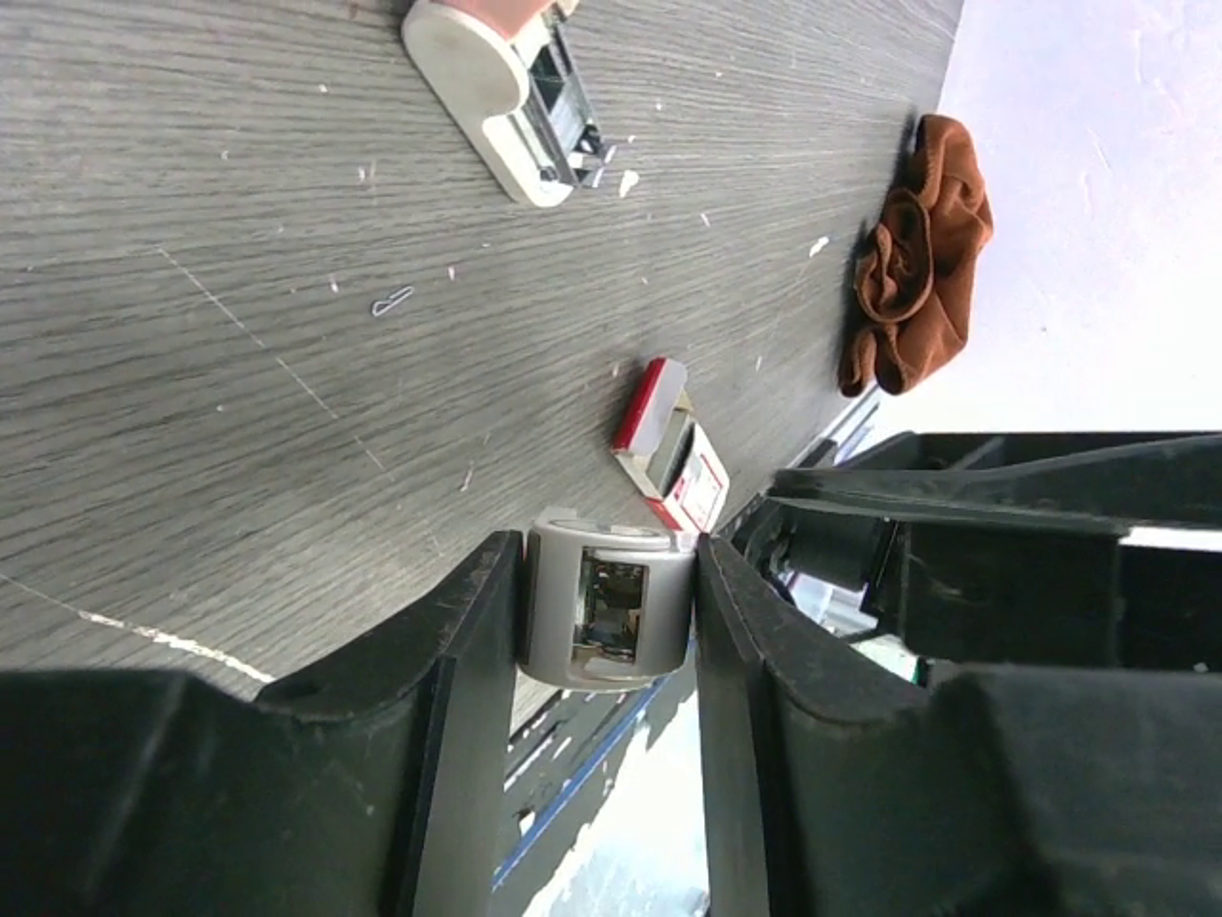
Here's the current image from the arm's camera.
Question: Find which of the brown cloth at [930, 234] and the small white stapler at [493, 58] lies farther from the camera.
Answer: The brown cloth.

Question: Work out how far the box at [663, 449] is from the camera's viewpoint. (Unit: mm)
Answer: 303 millimetres.

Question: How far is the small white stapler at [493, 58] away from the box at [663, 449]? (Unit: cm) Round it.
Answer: 18 centimetres.

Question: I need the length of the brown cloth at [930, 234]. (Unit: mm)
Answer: 199 millimetres.

